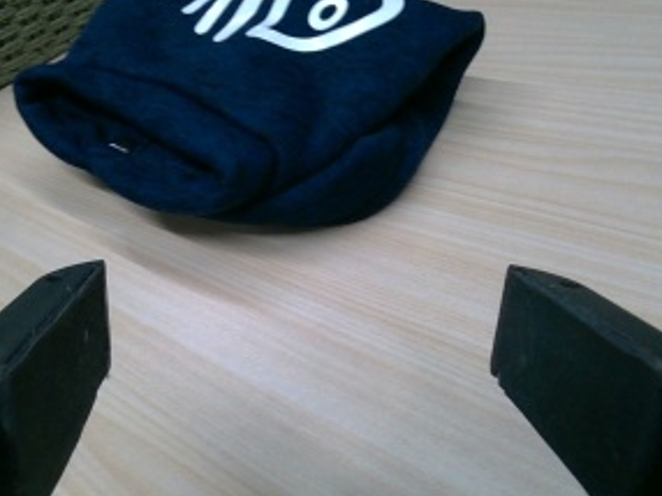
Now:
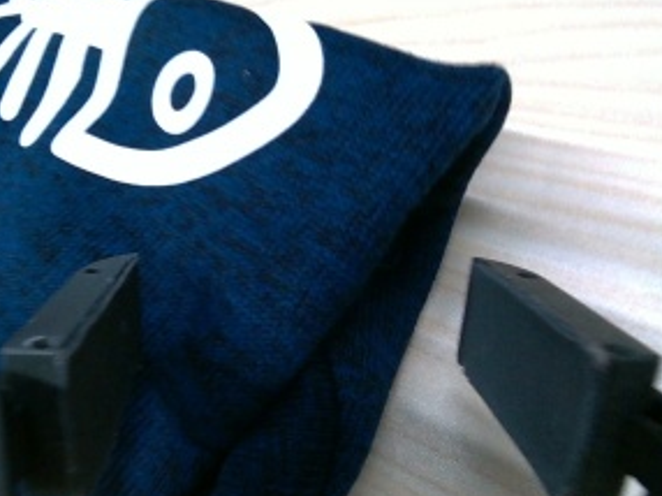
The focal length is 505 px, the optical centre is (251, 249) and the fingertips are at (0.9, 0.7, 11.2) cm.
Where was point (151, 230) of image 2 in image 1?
[309, 66]
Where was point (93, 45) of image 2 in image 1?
out of view
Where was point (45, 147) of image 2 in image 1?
[237, 37]
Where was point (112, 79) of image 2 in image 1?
[282, 9]
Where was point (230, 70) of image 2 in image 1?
[357, 1]
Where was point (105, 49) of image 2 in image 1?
out of view
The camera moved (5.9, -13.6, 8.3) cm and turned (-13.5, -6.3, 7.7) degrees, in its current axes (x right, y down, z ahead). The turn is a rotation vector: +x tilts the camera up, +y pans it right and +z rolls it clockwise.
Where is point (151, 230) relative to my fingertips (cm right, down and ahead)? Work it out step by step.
Same point in image 1: (309, 66)
Lens distortion: small
Without the rotation = (309, 66) rotated by (13.5, 6.3, -7.7) degrees = (340, -100)
Disparity in y = -100 - 230 = -330 px
Pixels from centre = -100 - 249 = -349 px
Depth = (focal length * move down - pixels from centre * move ahead) / disparity = (505 * (-13.6) - (-349) * 8.3) / (-330) = (-6868 - (-2896.7)) / (-330) = -3971.3 / (-330) = 12.0 cm
Right of the camera = (x - centre x) * depth / focal length = (151 - 251) * 12.0 / 505 = -2.4 cm
Down from the camera = (y - centre y) * depth / focal length = (230 - 249) * 12.0 / 505 = -0.5 cm
Offset = (right, down, depth) - fingertips = (-2.4, -0.5, 12.0) - (0.9, 0.7, 11.2) = (-3.3, -1.2, 0.8) cm
Would the fingertips close on that exact spot? maybe
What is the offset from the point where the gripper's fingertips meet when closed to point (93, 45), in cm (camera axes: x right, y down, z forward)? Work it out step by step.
Same point in image 1: out of view, so can't triangulate
Depth ~ 14.2 cm
Right of the camera = (x - centre x) * depth / focal length = (93 - 251) * 14.2 / 505 = -4.4 cm
Down from the camera = (y - centre y) * depth / focal length = (45 - 249) * 14.2 / 505 = -5.7 cm
Offset = (right, down, depth) - fingertips = (-4.4, -5.7, 14.2) - (0.9, 0.7, 11.2) = (-5.3, -6.4, 3.0) cm
Would the fingertips close on that exact spot? no
